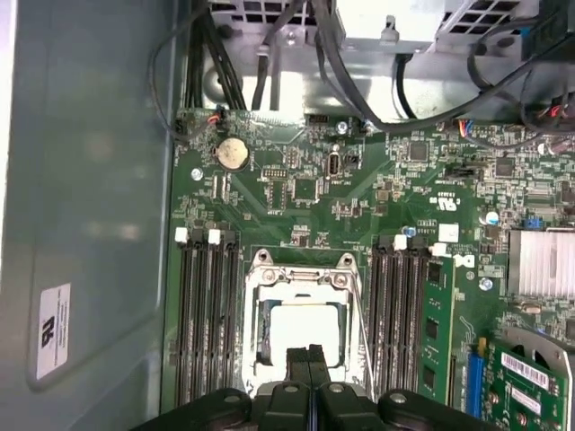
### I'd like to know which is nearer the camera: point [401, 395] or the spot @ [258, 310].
point [401, 395]

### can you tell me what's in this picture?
a black gripper is reaching over the inside of an open computer, with a circuit board, slots, cables and a metal side panel in view.

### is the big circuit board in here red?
no, it's green.

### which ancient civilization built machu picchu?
the inca

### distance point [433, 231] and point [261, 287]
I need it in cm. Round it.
about 12 cm

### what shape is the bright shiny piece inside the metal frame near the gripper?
it's roughly square.

